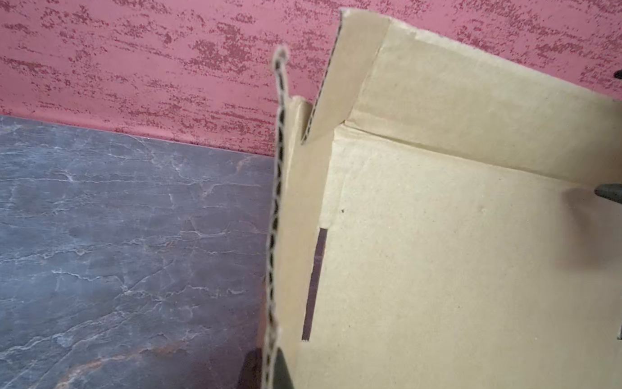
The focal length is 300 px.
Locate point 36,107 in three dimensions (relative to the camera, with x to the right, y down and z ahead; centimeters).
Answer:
(-35.3, -10.5, 33.9)

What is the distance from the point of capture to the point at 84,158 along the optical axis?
0.993 feet

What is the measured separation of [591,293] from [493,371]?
0.087 m

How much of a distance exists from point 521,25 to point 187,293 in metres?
0.486

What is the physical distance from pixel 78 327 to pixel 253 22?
0.325 metres

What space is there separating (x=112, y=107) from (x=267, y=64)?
21.0cm

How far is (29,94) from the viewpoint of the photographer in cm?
32.8

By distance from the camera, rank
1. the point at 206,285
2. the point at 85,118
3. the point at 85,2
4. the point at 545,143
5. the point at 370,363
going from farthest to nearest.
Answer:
the point at 85,118 > the point at 85,2 > the point at 206,285 > the point at 545,143 > the point at 370,363

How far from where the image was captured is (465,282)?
0.637 ft

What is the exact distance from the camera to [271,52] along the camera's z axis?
366mm

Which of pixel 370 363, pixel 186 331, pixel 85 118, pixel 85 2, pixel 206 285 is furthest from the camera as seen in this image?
pixel 85 118

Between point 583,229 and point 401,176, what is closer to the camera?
point 401,176

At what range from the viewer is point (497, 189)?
0.199 metres

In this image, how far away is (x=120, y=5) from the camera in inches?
11.76

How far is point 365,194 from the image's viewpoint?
0.163 m

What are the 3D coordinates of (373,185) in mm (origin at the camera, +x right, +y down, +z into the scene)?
(31, -4, 165)

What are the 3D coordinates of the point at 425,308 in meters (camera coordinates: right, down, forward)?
(0.063, 0.060, 0.185)

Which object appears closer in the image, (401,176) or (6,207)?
(401,176)

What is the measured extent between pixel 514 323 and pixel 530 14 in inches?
14.72

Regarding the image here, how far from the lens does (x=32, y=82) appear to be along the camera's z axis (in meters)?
0.321

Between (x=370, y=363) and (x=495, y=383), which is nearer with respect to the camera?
(x=370, y=363)

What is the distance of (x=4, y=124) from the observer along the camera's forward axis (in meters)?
0.297

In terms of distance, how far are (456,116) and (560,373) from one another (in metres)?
0.179
